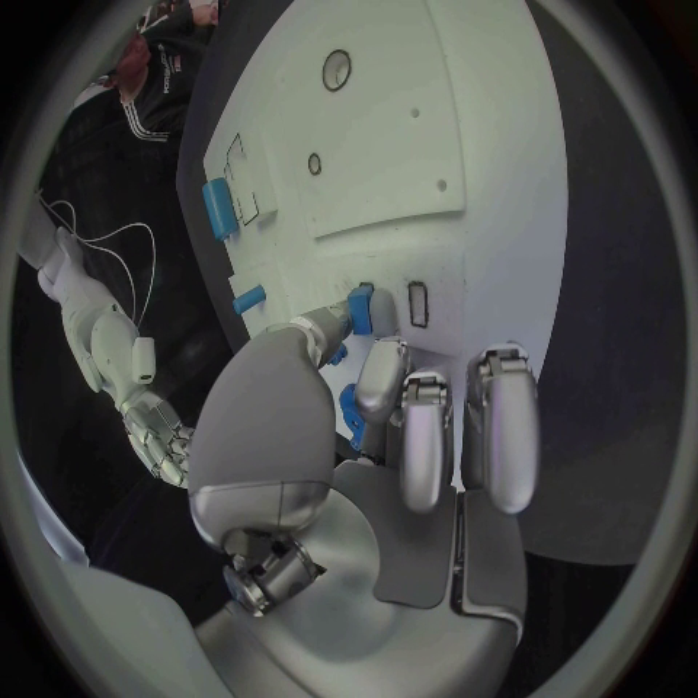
Pick the farther one: the surface at (x=368, y=208) or the surface at (x=524, y=285). That would be the surface at (x=368, y=208).
The surface at (x=524, y=285) and the surface at (x=368, y=208): distance? Round it. About 9 centimetres apart.
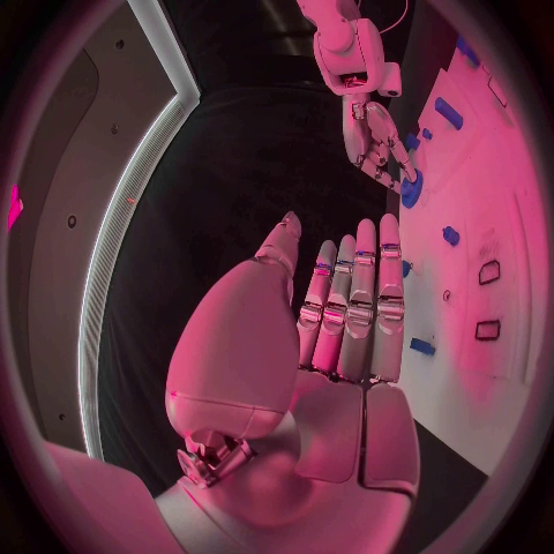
Pick the farther one: the surface at (x=178, y=185) or the surface at (x=342, y=171). That would be the surface at (x=178, y=185).
The surface at (x=342, y=171) and the surface at (x=262, y=207): distance? Round it. About 36 centimetres apart.
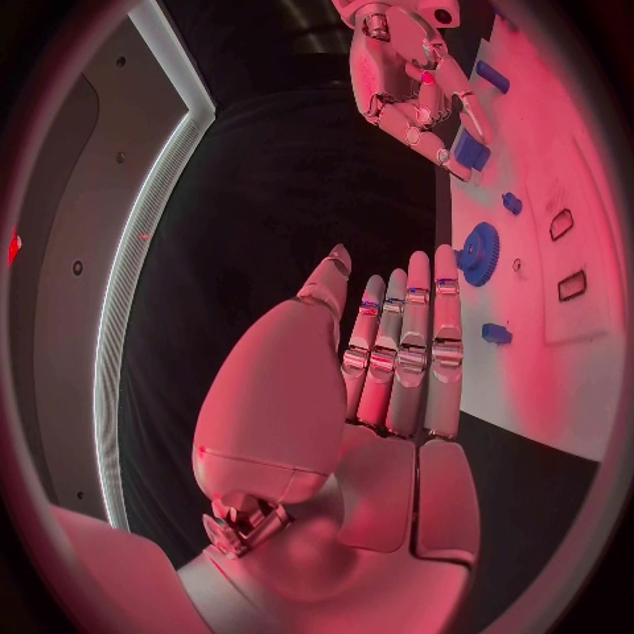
Pick the farther one: the surface at (x=217, y=235) or the surface at (x=367, y=214). That would be the surface at (x=217, y=235).
The surface at (x=336, y=122) and the surface at (x=217, y=235): distance? Round it. About 68 centimetres apart.
